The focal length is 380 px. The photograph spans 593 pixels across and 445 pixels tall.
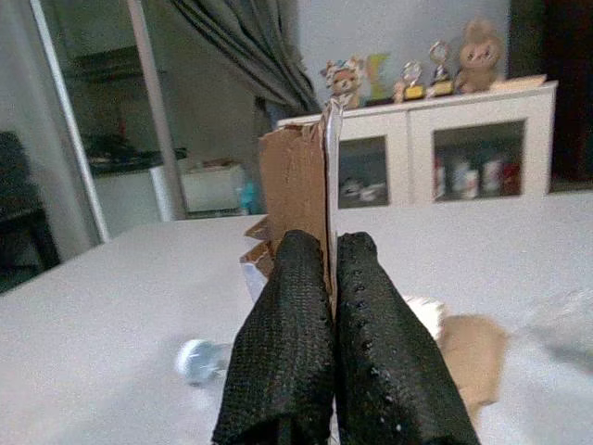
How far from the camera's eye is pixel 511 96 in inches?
36.45

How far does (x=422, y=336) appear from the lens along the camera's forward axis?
63 mm

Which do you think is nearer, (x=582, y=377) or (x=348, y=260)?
(x=348, y=260)

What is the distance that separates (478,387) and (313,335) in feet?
0.775

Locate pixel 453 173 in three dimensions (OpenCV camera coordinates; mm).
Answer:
(446, -125, 1057)

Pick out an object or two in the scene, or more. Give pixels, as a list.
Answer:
- cardboard [296,184]

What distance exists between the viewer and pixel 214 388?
28.2 centimetres

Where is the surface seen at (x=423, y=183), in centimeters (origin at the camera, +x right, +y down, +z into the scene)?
(35.1, -9.5, 102.7)

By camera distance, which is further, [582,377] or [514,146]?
[514,146]

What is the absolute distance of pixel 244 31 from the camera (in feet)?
4.142

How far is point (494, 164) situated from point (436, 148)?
16.4 cm

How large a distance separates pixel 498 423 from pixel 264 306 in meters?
0.225

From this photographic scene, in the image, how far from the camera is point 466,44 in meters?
1.148

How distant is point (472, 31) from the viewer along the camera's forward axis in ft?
3.733

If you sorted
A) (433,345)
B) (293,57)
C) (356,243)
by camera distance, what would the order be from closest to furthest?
1. (433,345)
2. (356,243)
3. (293,57)

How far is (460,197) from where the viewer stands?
3.491 feet

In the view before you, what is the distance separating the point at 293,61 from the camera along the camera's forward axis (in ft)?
4.101
